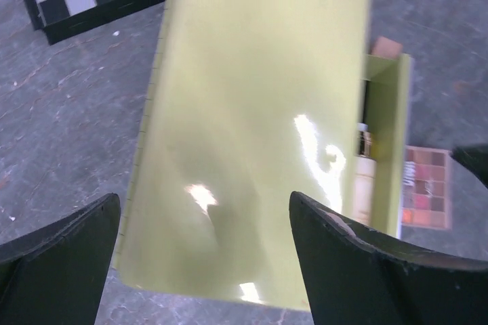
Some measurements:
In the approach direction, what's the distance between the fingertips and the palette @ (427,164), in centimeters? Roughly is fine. 15 cm
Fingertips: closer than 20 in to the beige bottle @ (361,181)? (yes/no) yes
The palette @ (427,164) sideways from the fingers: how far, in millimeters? 284 mm right
